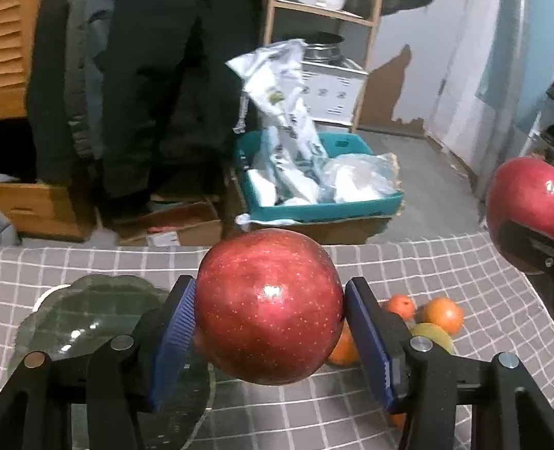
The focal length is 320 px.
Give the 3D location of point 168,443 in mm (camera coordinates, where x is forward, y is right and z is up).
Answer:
(261, -111, -234)

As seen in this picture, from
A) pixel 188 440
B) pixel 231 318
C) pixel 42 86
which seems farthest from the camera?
pixel 42 86

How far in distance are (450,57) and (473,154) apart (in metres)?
0.62

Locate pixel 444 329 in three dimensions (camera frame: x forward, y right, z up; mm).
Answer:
(377, 232, -149)

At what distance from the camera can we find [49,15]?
370 mm

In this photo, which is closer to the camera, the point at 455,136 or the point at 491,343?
the point at 491,343

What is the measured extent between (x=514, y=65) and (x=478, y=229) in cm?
85.4

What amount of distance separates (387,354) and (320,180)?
2.029 feet

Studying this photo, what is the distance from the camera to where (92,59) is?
1.407 ft

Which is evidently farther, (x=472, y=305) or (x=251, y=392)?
(x=472, y=305)

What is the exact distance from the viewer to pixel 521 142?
1210 millimetres

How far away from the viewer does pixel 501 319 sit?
17.26 inches

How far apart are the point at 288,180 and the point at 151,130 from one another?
0.981 feet

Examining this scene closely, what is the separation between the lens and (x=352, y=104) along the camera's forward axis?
815 millimetres

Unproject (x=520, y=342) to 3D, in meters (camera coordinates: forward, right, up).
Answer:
(0.399, 0.422, -0.215)

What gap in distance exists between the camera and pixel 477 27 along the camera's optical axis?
1.29 metres

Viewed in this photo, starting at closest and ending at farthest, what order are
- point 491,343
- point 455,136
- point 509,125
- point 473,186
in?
1. point 491,343
2. point 509,125
3. point 473,186
4. point 455,136

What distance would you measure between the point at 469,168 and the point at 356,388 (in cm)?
177.5

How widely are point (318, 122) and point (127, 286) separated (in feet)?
2.22

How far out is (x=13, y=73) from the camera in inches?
17.96

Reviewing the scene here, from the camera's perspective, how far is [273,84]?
54.1 centimetres

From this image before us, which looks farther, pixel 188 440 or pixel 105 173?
pixel 105 173

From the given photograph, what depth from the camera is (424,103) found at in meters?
1.74
